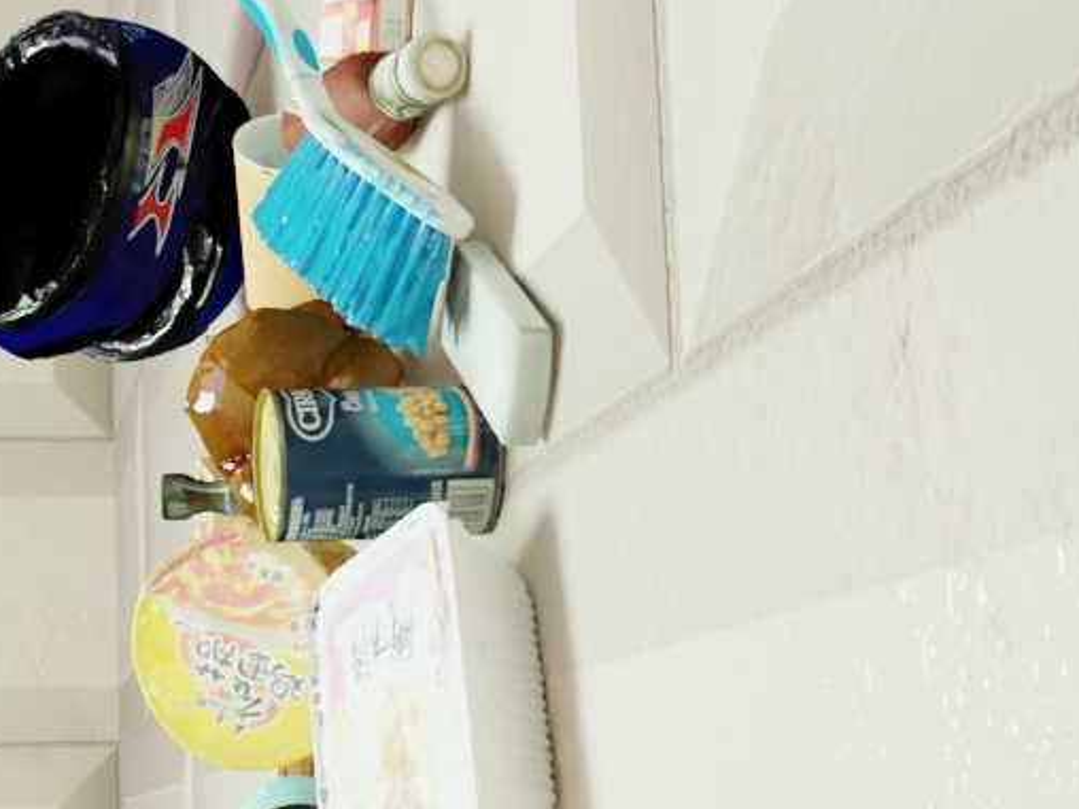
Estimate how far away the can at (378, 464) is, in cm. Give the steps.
Opposite edges: (251, 467), (504, 459)
Actual span ≈ 12.3 cm
Span in the image = √((504 - 251)² + (467 - 459)²) = 253 px
Focal length ≈ 1950 px
Depth = focal length × actual span / span in the image = 1950 × 12.3 / 253 = 94.8 cm
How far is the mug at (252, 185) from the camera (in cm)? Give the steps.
Opposite edges: (247, 122), (283, 308)
Actual span ≈ 12.7 cm
Span in the image = √((283 - 247)² + (308 - 122)²) = 189 px
Depth = focal length × actual span / span in the image = 1950 × 12.7 / 189 = 131.0 cm
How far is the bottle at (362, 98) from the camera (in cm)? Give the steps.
Opposite edges: (278, 126), (469, 74)
Actual span ≈ 11.0 cm
Span in the image = √((469 - 278)² + (126 - 74)²) = 198 px
Depth = focal length × actual span / span in the image = 1950 × 11.0 / 198 = 108.3 cm
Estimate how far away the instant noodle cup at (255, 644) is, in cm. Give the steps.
Opposite edges: (242, 518), (195, 759)
Actual span ≈ 14.2 cm
Span in the image = √((242 - 195)² + (759 - 518)²) = 246 px
Depth = focal length × actual span / span in the image = 1950 × 14.2 / 246 = 112.6 cm
